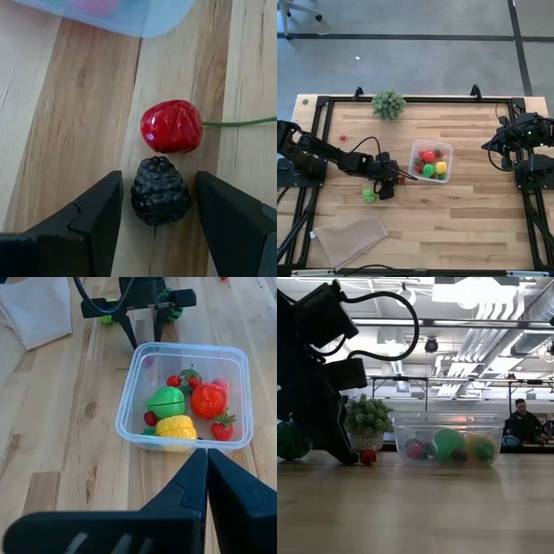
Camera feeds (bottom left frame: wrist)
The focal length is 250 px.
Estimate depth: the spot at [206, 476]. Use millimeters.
76 millimeters
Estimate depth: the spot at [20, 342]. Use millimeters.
532 millimeters
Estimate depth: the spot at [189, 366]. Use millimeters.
399 millimeters
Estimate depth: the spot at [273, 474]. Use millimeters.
313 millimeters
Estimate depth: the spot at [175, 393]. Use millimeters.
352 millimeters
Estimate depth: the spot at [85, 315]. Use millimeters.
413 millimeters
